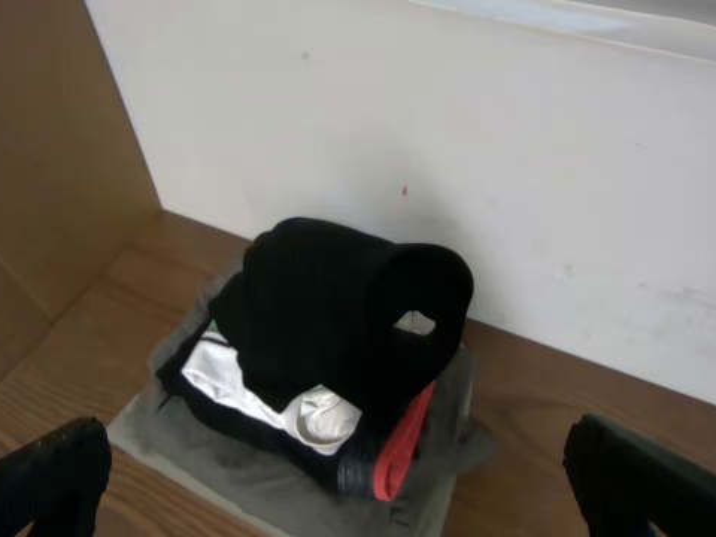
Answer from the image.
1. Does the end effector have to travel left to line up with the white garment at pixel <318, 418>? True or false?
true
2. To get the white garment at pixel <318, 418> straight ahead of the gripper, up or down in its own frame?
It's down in the gripper's frame.
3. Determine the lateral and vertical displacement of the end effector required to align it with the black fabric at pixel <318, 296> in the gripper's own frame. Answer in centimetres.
Move 2.2cm left and 14.8cm down.
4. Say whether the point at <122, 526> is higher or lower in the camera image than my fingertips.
The point at <122, 526> is lower in the camera image.
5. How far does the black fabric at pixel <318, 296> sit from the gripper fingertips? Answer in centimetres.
35.4cm.
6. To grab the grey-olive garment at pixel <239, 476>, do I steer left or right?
Going by the photo, left.
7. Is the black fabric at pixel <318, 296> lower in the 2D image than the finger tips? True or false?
False.
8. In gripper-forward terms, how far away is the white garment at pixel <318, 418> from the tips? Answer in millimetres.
257mm in the pointing direction.
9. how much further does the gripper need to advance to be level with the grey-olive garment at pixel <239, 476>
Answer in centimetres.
23.5cm or so.
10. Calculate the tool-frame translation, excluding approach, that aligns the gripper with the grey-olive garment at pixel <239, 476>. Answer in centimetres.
It's 9.1cm left and 28.5cm down.
